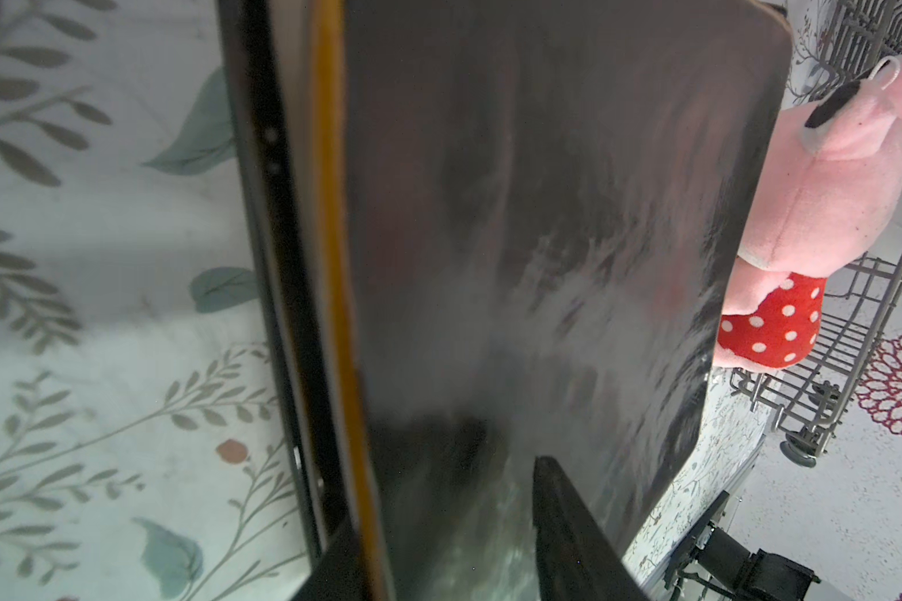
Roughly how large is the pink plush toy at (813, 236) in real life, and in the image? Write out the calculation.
Physical size ≈ 18.2 cm
Edges: (772, 370), (862, 80)
Apparent size = √((862 - 772)² + (370 - 80)²) = 304 px
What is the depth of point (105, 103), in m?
0.08
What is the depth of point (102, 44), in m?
0.07
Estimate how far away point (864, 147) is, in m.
0.20
